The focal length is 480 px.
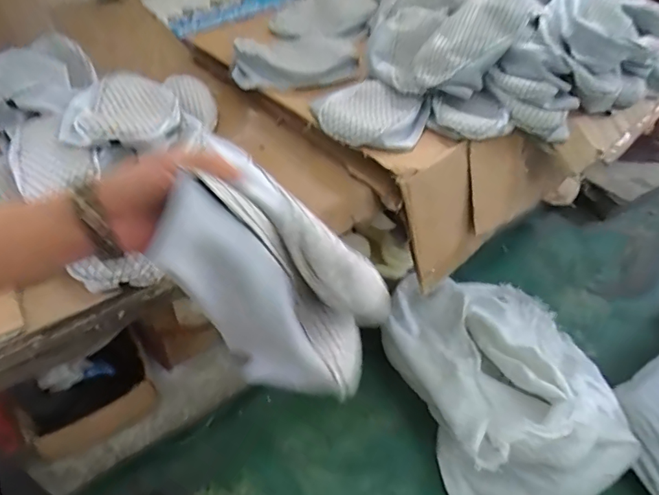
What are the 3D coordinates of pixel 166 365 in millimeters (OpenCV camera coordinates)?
(-460, 330, 1355)

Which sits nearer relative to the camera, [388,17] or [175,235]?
[175,235]

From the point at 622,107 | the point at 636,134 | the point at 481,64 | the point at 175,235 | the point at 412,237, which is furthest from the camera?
the point at 636,134

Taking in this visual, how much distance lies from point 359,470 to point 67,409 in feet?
2.520

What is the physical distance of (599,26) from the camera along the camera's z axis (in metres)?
1.186

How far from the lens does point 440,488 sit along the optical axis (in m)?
1.308

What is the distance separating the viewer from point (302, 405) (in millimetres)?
1410

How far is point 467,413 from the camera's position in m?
1.208

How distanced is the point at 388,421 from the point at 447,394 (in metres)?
0.207

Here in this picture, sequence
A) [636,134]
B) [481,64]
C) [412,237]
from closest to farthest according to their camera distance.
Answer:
[412,237]
[481,64]
[636,134]

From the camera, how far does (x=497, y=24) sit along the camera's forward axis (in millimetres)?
1272

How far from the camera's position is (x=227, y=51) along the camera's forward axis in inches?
48.66

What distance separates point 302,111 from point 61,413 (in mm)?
919

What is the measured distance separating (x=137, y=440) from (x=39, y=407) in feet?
0.807

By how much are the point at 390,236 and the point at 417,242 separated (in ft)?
1.438

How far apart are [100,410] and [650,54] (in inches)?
65.81

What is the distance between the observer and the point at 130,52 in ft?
4.803

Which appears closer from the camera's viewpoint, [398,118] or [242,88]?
[398,118]

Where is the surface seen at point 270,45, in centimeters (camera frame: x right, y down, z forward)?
(-17.3, -59.0, 140.5)

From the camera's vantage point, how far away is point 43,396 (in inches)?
46.39

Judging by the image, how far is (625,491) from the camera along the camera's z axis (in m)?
1.274

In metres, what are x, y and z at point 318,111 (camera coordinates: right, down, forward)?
(-0.025, -0.305, 1.079)

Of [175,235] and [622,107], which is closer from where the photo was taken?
[175,235]
